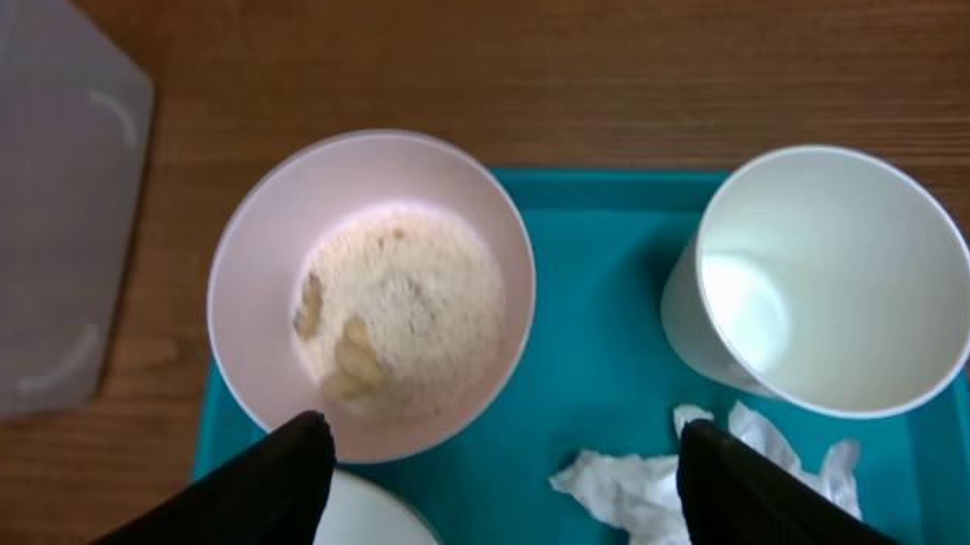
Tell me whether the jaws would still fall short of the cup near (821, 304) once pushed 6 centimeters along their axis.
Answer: yes
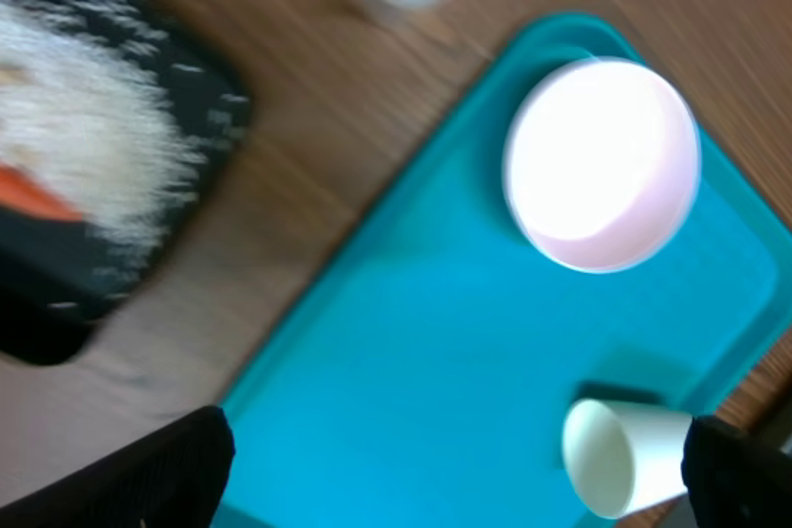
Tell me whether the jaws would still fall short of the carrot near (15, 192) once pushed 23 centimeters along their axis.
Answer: no
